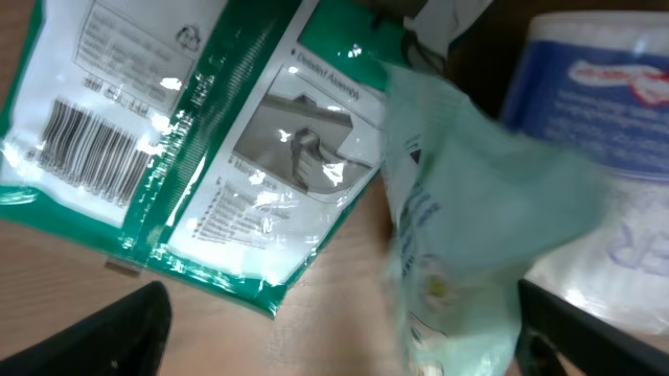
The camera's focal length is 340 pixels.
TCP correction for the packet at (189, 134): 0.052m to the left / 0.037m up
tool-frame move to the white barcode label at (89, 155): 0.091m to the left / 0.029m up / 0.048m forward
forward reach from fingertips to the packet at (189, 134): 0.049m
